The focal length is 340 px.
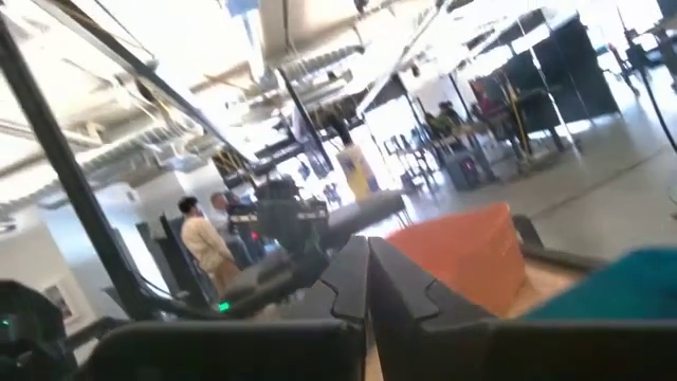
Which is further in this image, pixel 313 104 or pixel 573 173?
pixel 313 104

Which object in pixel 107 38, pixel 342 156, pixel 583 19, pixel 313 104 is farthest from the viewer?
pixel 313 104

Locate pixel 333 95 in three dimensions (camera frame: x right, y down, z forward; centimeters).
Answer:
(-2.3, -144.3, 511.8)

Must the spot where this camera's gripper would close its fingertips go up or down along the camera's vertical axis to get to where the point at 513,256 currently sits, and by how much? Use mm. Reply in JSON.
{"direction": "down", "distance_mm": 81}

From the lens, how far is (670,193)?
2.283m

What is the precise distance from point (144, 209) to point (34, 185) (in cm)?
120.3

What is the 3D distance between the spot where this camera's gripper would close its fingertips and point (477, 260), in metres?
0.434

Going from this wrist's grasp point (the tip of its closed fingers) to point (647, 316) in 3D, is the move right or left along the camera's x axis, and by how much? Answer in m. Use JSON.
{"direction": "right", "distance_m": 0.328}

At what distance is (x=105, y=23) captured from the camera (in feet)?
9.068

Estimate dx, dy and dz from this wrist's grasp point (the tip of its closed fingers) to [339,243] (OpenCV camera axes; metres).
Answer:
(0.001, 0.143, 0.972)

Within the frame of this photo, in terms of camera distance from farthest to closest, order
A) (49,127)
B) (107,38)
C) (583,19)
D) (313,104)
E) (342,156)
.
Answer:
(313,104)
(583,19)
(107,38)
(342,156)
(49,127)

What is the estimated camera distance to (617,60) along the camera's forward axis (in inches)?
151.47

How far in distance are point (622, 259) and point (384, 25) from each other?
4600mm

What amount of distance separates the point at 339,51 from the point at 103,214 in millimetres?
4366

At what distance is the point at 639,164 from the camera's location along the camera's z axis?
9.713 feet

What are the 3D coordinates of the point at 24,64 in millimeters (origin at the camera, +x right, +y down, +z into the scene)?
(-614, -255, 674)

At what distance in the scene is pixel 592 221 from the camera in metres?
2.395

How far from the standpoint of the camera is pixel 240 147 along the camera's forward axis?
16.046 feet

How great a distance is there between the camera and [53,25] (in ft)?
8.744

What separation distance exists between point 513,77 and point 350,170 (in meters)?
4.145

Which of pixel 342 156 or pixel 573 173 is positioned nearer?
pixel 342 156

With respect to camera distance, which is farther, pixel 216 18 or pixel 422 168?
pixel 422 168

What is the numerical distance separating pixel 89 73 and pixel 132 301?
351.1 centimetres

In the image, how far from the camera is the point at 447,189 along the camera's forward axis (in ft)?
17.001

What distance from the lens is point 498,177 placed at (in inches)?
180.69

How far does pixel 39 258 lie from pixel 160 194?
1.528 meters

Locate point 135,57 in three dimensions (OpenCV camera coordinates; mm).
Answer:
(-1819, -1231, 3105)
